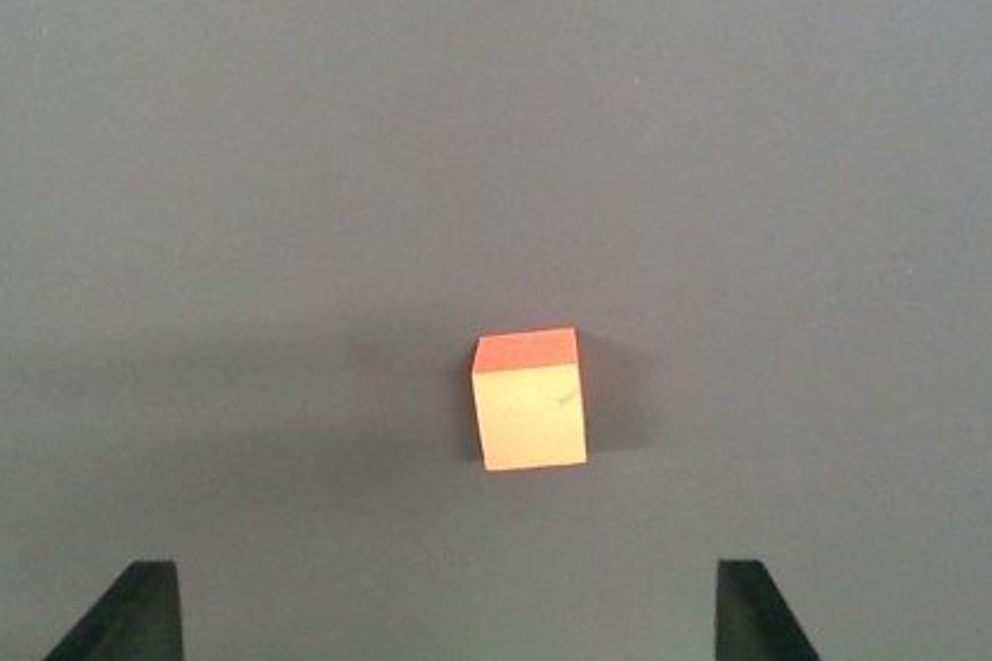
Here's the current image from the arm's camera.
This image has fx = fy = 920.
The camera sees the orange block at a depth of 0.524 metres.
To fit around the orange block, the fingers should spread 0.063 metres.
